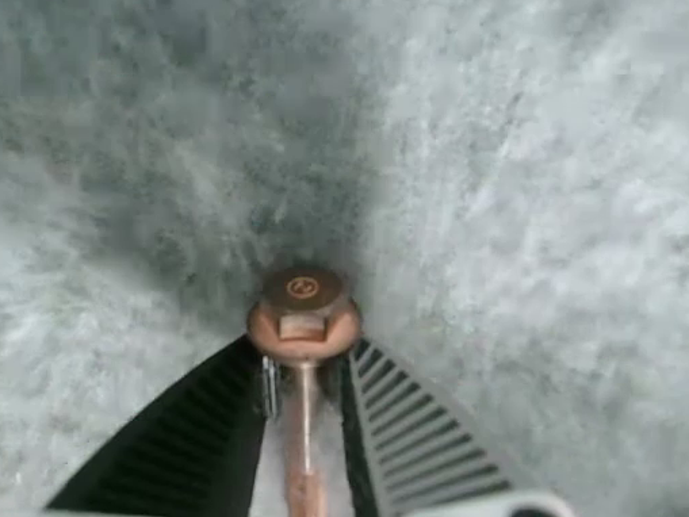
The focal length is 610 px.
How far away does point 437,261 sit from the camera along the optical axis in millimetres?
114

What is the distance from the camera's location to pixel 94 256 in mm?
110

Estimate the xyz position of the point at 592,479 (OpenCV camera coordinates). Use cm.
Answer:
(5.7, 5.1, 14.3)

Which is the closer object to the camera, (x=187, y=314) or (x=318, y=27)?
(x=318, y=27)

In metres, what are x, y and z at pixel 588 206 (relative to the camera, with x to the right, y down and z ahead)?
(0.042, -0.009, 0.108)

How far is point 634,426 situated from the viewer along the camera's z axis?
13.4 centimetres

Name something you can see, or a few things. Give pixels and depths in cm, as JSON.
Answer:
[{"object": "bolt", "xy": [303, 316], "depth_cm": 10.1}]

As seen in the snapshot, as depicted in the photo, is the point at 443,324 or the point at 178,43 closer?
the point at 178,43

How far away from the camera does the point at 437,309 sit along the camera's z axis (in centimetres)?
11.9

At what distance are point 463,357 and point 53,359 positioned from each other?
0.083m

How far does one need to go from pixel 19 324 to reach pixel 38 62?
52 mm

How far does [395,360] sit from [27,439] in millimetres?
87

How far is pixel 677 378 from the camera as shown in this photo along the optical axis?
0.127m

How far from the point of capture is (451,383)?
12.9cm

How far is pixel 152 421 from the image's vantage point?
0.094 meters

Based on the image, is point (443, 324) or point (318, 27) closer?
point (318, 27)

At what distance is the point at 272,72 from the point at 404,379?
55 millimetres

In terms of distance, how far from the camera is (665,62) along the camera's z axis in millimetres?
95
